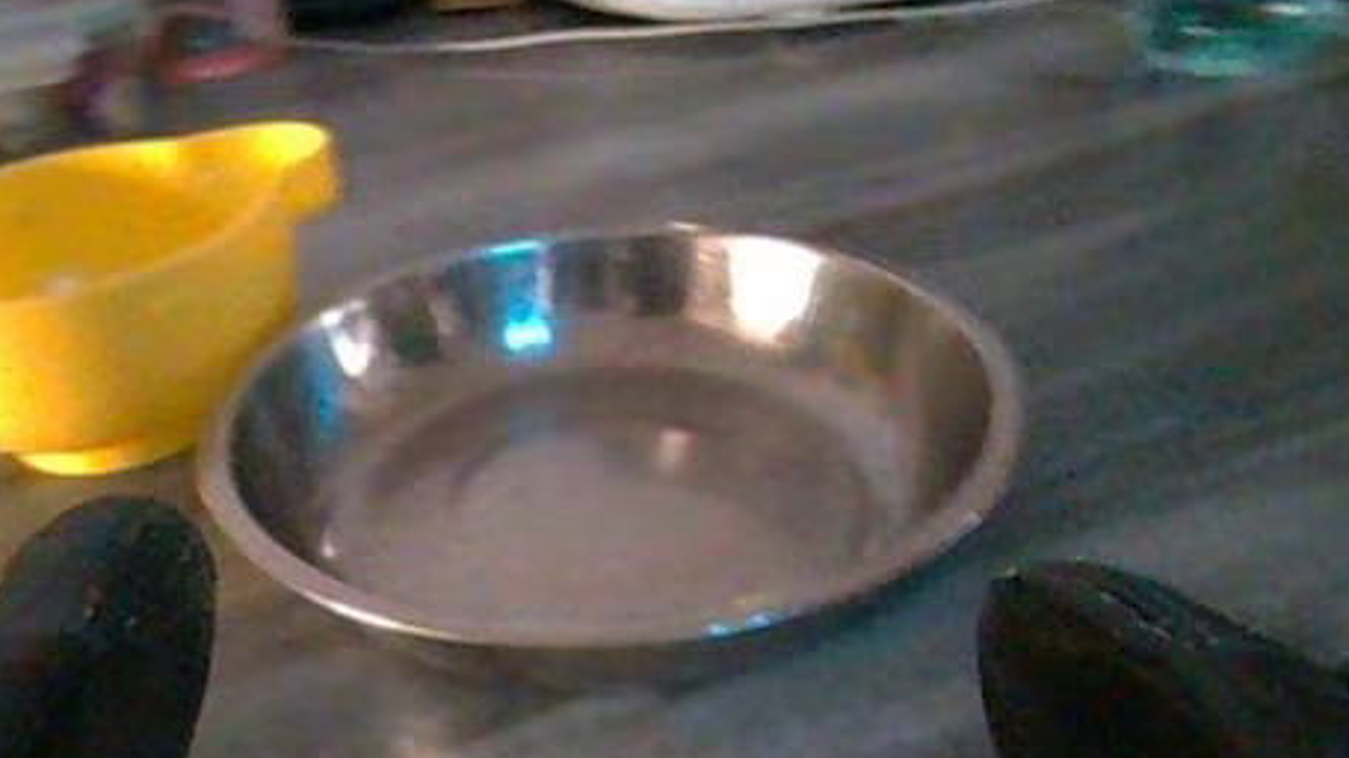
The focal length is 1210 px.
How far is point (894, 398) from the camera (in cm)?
25.4
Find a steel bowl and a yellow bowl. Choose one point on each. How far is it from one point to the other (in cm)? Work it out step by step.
Steel bowl: at (643, 451), depth ≈ 27.0 cm
Yellow bowl: at (57, 309), depth ≈ 24.4 cm
Gap across the image ≈ 12.5 cm
Depth gap = 27.0 - 24.4 = 2.6 cm
Straight-line distance = sqrt(gap across the image^2 + depth gap^2) = sqrt(12.5^2 + 2.6^2) = 12.8 cm
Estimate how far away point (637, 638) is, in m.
0.184
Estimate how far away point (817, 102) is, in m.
0.466
